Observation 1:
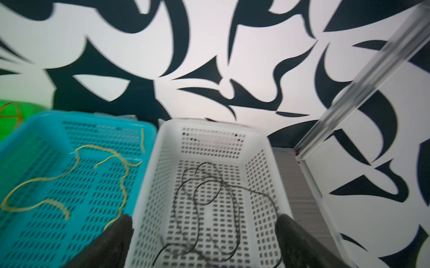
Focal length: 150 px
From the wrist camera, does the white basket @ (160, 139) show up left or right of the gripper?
left

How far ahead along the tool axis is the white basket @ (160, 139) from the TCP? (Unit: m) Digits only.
0.224

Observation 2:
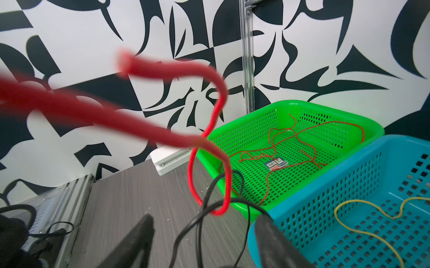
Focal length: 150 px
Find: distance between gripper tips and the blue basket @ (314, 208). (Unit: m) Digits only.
0.219

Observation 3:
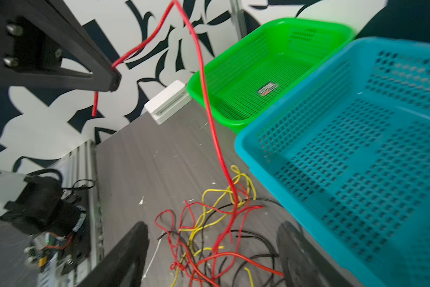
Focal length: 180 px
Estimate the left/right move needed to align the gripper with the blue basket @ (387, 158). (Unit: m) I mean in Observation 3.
right 0.284

